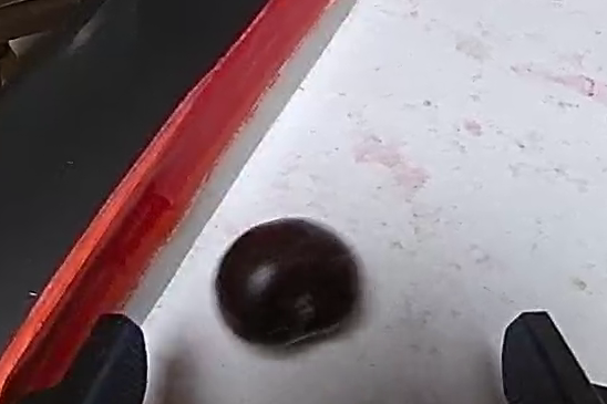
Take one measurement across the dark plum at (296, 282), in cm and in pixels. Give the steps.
Actual size ≈ 3.1 cm
Edge pixels: (215, 299), (359, 270)
Apparent size = √((359 - 215)² + (299 - 270)²) = 147 px
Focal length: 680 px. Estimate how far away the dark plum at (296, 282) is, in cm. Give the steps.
Depth = focal length × actual size / apparent size = 680 × 3.1 / 147 = 14.3 cm
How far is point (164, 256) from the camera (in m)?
0.147
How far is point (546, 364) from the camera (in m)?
0.098
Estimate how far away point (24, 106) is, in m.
0.176
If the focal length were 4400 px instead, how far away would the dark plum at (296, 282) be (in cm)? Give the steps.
Depth = focal length × actual size / apparent size = 4400 × 3.1 / 147 = 92.8 cm
